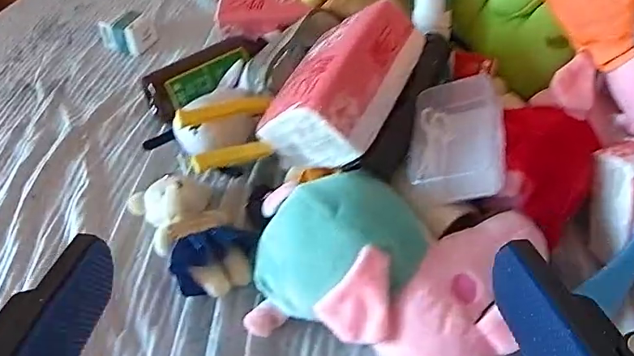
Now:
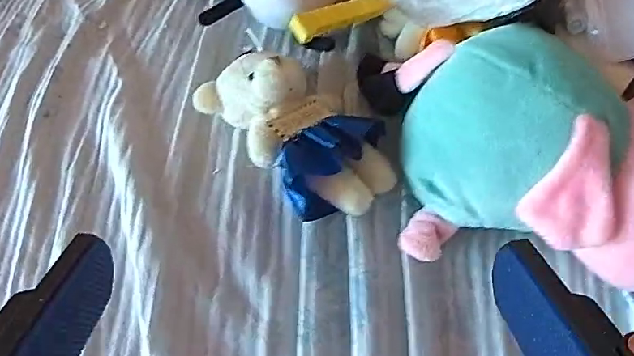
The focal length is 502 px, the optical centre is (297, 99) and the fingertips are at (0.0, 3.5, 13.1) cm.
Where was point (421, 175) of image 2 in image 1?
[260, 276]
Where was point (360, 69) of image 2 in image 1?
[252, 194]
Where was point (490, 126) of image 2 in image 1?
[300, 247]
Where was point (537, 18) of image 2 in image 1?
[372, 167]
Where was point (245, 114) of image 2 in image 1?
[159, 218]
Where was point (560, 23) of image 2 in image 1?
[400, 170]
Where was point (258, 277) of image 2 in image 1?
[149, 328]
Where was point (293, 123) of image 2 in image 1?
[185, 228]
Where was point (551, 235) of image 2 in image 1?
[339, 331]
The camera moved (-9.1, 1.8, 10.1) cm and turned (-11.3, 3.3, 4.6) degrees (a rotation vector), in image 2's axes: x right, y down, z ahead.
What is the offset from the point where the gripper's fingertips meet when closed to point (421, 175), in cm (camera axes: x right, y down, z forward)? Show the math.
In image 1: (260, 276)
Lens distortion: small
Corrected for the turn = (260, 276) rotated by (11.3, -3.3, -4.6) degrees = (243, 175)
Parallax in x = 243 − 421 = -178 px
Pixels from centre = 243 − 297 = -54 px
Depth = (focal length × move right − pixels from centre × move ahead) ÷ parallax = (502 × (-9.1) − (-54) × 10.1) ÷ (-178) = (-4568.2 − (-545.4)) ÷ (-178) = -4022.8 ÷ (-178) = 22.6 cm
Right of the camera ≈ 5.8 cm
Down from the camera ≈ 3.5 cm
From the fingertips = (right, down, depth) − fingertips = (5.8, 3.5, 22.6) − (0.0, 3.5, 13.1) = (5.8, 0.0, 9.5) cm
Between the fingers? no
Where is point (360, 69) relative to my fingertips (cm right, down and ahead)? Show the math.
In image 1: (252, 194)
Lens distortion: small
Corrected for the turn = (252, 194) rotated by (11.3, -3.3, -4.6) degrees = (227, 99)
Parallax in x = 227 − 360 = -133 px
Pixels from centre = 227 − 297 = -70 px
Depth = (focal length × move right − pixels from centre × move ahead) ÷ parallax = (502 × (-9.1) − (-70) × 10.1) ÷ (-133) = (-4568.2 − (-707)) ÷ (-133) = -3861.2 ÷ (-133) = 29.0 cm
Right of the camera = (x − centre x) × depth ÷ focal length = (360 − 297) × 29.0 ÷ 502 = 3.6 cm
Down from the camera = (y − centre y) × depth ÷ focal length = (69 − 99) × 29.0 ÷ 502 = -1.7 cm
From the fingertips = (right, down, depth) − fingertips = (3.6, -1.7, 29.0) − (0.0, 3.5, 13.1) = (3.6, -5.2, 15.9) cm
Between the fingers? no
